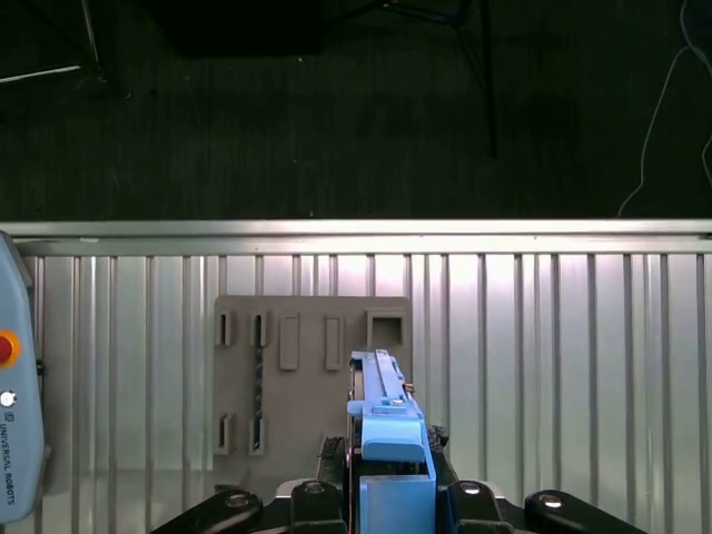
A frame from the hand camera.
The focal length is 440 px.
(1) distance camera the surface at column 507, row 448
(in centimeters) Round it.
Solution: 47 cm.
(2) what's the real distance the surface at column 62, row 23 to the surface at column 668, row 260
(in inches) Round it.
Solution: 64 in.
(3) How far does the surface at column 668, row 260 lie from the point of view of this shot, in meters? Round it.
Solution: 0.47 m.
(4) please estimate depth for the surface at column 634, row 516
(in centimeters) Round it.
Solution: 47 cm.
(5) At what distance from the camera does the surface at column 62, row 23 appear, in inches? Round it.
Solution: 51 in.
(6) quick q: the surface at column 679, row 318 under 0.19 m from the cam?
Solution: Nope.
